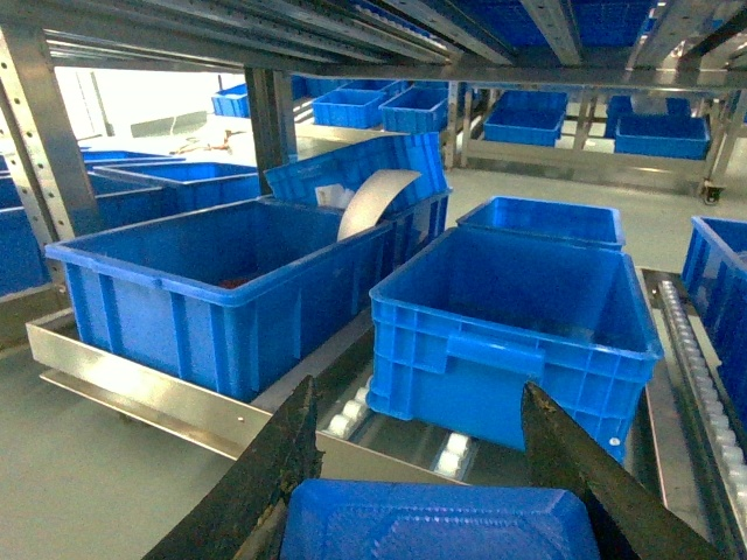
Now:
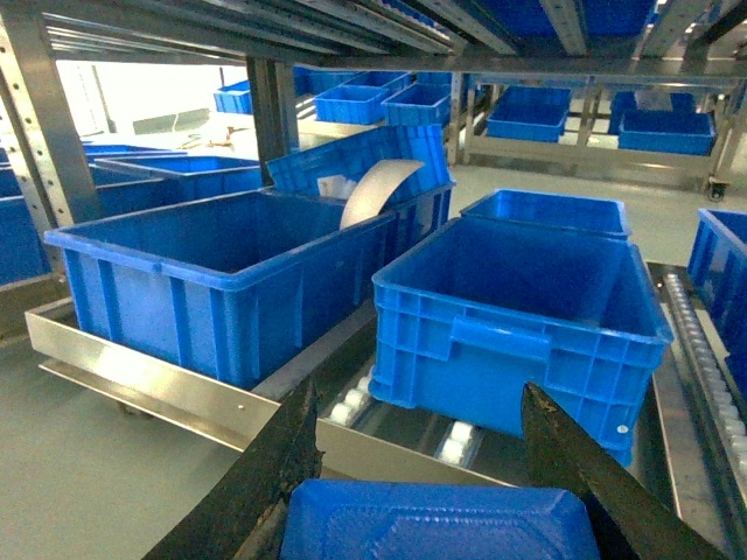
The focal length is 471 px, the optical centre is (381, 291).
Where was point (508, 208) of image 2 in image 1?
[504, 216]
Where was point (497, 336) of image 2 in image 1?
[492, 351]
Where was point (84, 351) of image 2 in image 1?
[85, 363]
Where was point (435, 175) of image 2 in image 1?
[432, 183]
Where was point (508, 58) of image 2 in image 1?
[503, 68]
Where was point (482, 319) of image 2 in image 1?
[477, 334]
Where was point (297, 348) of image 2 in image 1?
[295, 359]
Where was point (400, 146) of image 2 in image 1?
[397, 156]
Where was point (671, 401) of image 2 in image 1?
[663, 412]
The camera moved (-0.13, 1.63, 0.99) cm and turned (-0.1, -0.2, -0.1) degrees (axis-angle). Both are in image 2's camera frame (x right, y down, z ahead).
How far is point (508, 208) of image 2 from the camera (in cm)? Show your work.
Same point in image 1: (504, 216)
Lens distortion: small
With the camera's turn undone = (504, 216) rotated by (0.1, 0.2, 0.1) degrees = (506, 215)
Disparity in y = 215 - 208 = 7 px, too small to triangulate
Depth by eye: about 125.6 cm
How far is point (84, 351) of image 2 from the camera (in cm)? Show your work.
Same point in image 1: (85, 363)
Lens distortion: small
With the camera's turn undone = (85, 363) rotated by (0.1, 0.2, 0.1) degrees = (87, 361)
Disparity in y = 361 - 351 = 10 px
Pixels from centre = 361 - 291 = 70 px
Depth = (focal length * move down - pixels from centre * move ahead) / disparity = (471 * 1.63 - 70 * 0.99) / 10 = (767.73 - 69.3) / 10 = 698.43 / 10 = 69.8 cm
